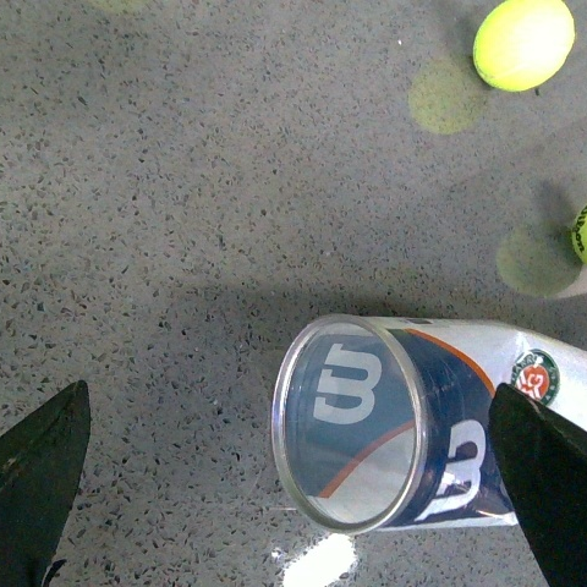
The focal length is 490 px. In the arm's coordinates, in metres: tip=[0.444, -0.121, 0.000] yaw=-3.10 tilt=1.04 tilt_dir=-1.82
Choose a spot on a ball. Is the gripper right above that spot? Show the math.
Ball: pixel (525, 39)
Spot straight below the gripper: (144, 458)
Gap right in the picture ~ 0.236 m
Gap up in the picture ~ 0.303 m
Picture right, in the arm's axes = (cos(yaw), sin(yaw)) = (cos(-3.10), sin(-3.10)) = (-0.999, -0.042)
Picture up, in the arm's axes = (-sin(yaw), cos(yaw)) = (0.042, -0.999)
Move = gap right * picture right + gap up * picture up = 0.236 * (-0.999, -0.042) + 0.303 * (0.042, -0.999) = (-0.223, -0.313) m
Goal = tip + move = (0.444, -0.121) + (-0.223, -0.313) = (0.221, -0.434) m
Length of the move = sqrt((-0.223)**2 + (-0.313)**2) = 0.384 m
Lined up (within 0.02 m)? 0.384 >= 0.02, so no
